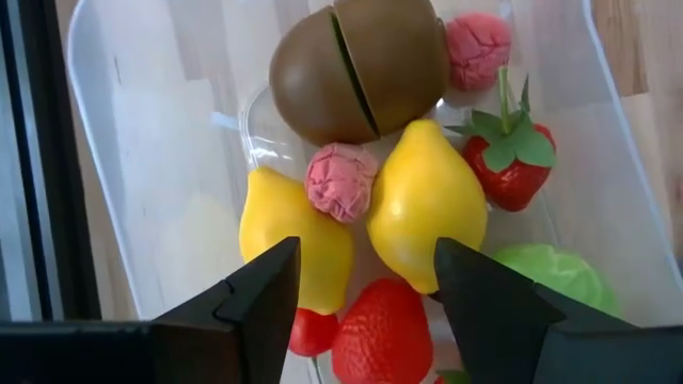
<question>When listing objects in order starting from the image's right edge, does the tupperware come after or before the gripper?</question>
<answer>after</answer>
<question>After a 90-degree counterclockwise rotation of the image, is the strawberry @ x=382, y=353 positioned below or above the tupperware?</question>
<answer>above</answer>
